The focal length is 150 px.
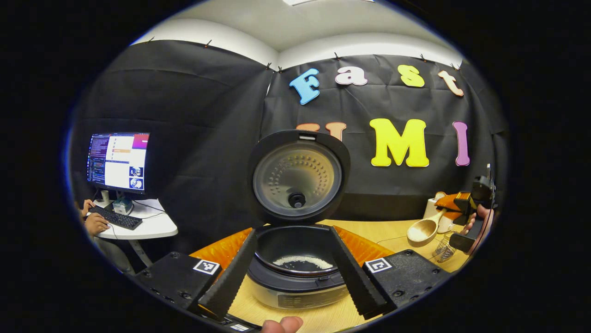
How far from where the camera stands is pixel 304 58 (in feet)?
3.067

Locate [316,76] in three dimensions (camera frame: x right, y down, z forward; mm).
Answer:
(165, -758, 861)

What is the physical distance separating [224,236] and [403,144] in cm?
125.2

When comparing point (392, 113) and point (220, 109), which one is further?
point (220, 109)

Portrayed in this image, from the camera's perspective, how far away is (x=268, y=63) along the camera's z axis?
38.23 inches

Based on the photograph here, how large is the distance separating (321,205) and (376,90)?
80.6 cm

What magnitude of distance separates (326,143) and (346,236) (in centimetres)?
19.4

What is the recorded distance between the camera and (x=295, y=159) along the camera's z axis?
285 millimetres

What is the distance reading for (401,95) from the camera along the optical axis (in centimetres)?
56.3

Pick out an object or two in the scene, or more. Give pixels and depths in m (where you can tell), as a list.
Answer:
- cooker [298,268]: 0.266 m
- holder [444,249]

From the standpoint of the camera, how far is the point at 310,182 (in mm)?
315

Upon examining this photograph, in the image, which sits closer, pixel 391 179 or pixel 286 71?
pixel 391 179

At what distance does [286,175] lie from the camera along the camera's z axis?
0.301 m

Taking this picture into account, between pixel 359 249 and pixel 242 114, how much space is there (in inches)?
40.63

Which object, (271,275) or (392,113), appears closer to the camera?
(271,275)

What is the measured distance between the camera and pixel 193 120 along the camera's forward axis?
0.668 m

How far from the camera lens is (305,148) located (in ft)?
0.887

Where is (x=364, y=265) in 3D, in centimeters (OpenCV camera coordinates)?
(4.3, 6.8, 6.4)
